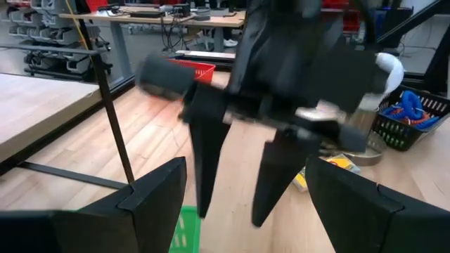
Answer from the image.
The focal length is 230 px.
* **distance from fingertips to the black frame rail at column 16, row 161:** 408 millimeters.
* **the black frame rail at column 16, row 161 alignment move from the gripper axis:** 333 millimeters left, 109 millimeters down.
